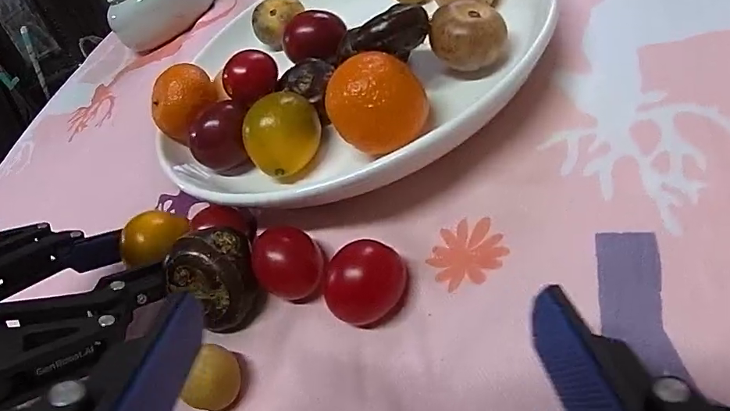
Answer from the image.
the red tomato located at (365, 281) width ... 0.029 meters
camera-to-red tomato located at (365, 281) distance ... 0.168 meters
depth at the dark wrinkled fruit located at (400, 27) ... 0.220 meters
